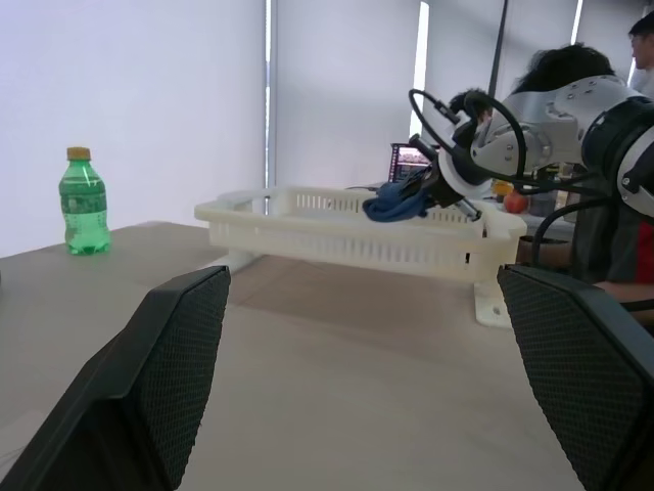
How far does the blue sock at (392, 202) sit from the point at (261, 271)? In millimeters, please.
Around 197 mm
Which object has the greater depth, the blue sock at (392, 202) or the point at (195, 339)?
The blue sock at (392, 202)
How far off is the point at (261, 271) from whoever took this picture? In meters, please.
Around 0.538 m
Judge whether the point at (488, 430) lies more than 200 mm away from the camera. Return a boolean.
True
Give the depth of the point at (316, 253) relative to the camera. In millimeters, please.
Around 422 mm
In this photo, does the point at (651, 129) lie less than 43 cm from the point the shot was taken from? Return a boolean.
True
